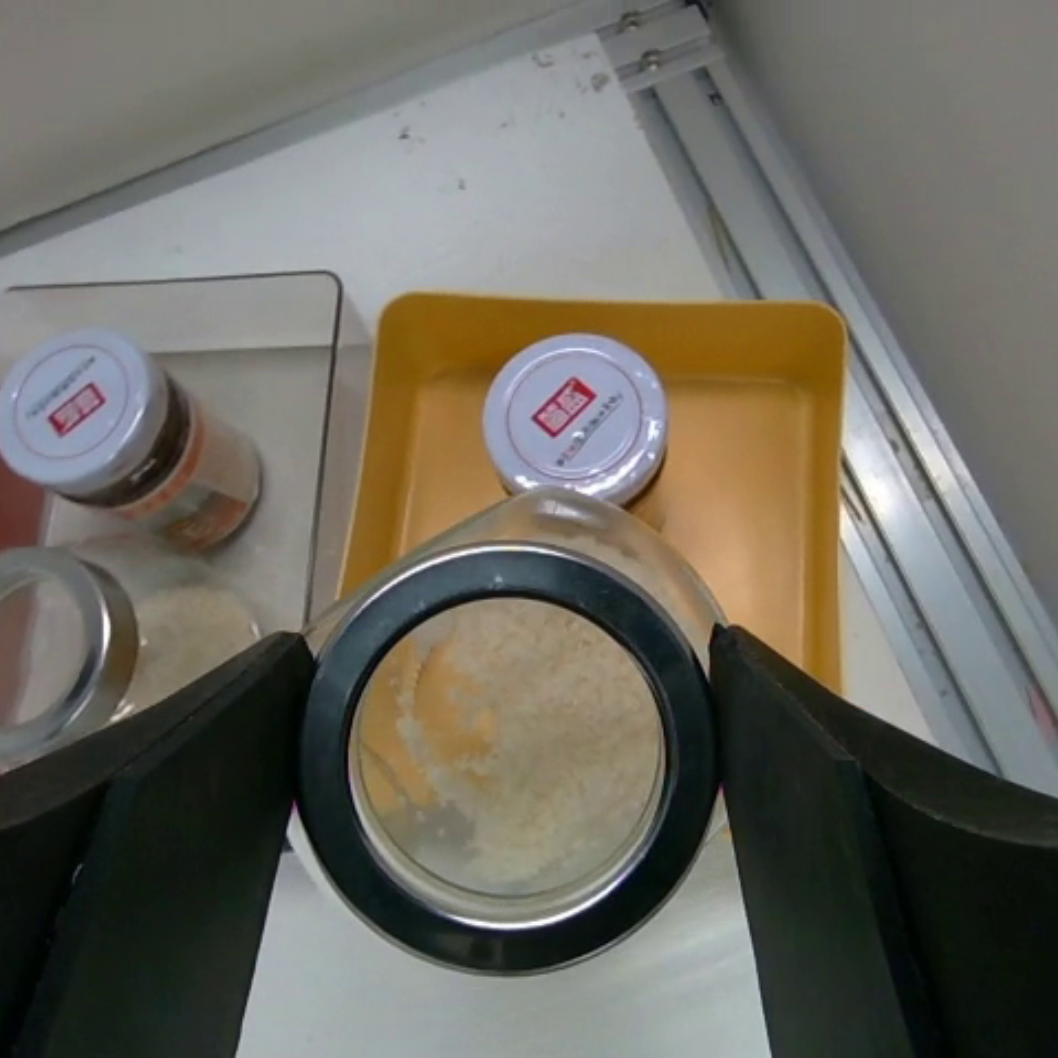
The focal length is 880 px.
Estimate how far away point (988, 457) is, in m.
0.371
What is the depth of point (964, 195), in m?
0.339
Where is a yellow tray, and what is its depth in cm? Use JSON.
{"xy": [746, 494], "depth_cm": 36.5}
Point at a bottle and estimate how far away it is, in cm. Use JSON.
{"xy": [100, 428], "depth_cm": 30.3}
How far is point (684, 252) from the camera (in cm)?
40.2
